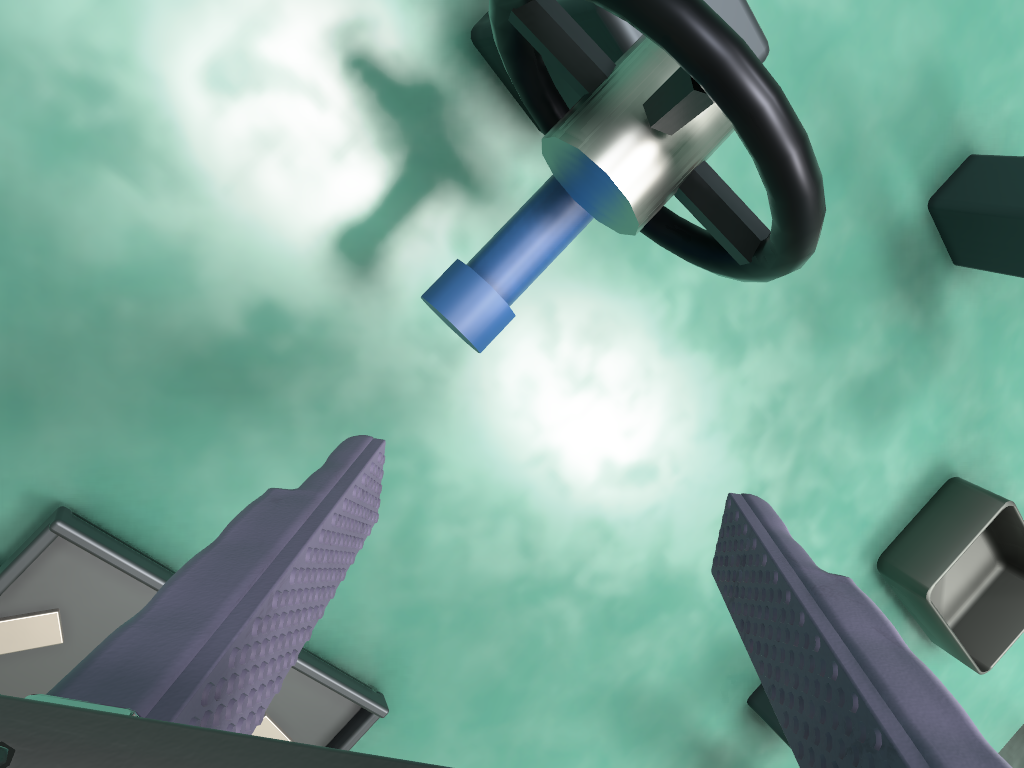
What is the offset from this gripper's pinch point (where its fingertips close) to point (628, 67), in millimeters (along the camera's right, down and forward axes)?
(19, -114, -15)

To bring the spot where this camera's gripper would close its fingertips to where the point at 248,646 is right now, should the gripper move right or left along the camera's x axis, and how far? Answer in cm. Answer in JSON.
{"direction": "left", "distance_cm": 4.9}

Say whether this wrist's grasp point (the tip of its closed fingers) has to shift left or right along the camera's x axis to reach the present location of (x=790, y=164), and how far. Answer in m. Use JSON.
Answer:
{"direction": "right", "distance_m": 0.049}

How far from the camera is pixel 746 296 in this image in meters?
0.410

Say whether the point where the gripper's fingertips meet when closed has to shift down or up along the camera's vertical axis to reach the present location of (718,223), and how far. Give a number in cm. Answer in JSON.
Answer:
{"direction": "up", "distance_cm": 7.7}

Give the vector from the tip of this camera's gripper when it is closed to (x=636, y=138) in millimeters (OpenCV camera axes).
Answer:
(20, -94, -21)

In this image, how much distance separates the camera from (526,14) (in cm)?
19.3

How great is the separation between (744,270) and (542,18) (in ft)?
0.286

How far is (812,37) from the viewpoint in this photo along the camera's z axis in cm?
37.5

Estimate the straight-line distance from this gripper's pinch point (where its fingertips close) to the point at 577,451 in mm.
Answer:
193

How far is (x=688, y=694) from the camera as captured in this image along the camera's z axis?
19.43 inches

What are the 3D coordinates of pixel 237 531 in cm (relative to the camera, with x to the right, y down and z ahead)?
(-5.0, 2.7, 13.7)

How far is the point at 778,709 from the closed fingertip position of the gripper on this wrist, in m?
0.079

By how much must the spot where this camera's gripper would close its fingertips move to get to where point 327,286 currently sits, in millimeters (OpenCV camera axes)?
(-89, -75, 113)

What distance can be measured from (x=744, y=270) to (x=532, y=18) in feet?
0.292

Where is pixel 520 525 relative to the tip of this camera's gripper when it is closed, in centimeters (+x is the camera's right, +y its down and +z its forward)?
(-0.6, 4.2, 19.2)

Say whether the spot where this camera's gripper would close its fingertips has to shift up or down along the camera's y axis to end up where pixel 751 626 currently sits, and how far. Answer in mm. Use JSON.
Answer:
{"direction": "down", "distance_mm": 20}

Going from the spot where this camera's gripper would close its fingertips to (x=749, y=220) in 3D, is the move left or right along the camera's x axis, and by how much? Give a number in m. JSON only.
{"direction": "right", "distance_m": 0.054}

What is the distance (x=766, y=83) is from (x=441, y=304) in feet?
0.387

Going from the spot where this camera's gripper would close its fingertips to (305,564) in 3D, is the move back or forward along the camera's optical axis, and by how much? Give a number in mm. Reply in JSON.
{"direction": "back", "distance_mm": 67}
